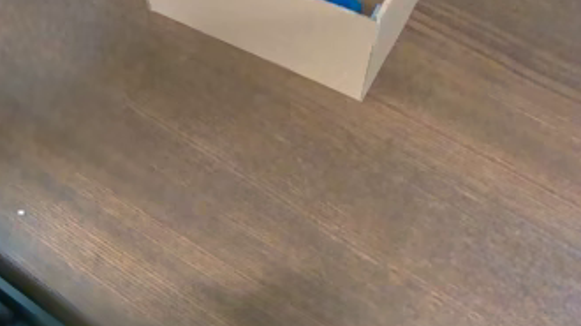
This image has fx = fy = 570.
Query: The spot at pixel (374,168) and the spot at pixel (326,14): which is further from the camera?
Result: the spot at pixel (374,168)
Query: How far away does the spot at pixel (111,51) sit from the point where this was shot? Answer in mm.
Result: 455 mm
Query: What's the distance to the spot at pixel (227,228) from the camera position? Answer in mm.
Result: 400 mm
Query: Any idea how far the spot at pixel (363,4) is from the spot at pixel (358,87)? Answer in mm.
Result: 89 mm
Query: How far is the spot at pixel (363,4) from where the picture was taken? Answer in mm.
Result: 465 mm
Query: I'd like to know the distance between the spot at pixel (227,228) and the spot at pixel (111,51). Answer in mm.
Result: 179 mm
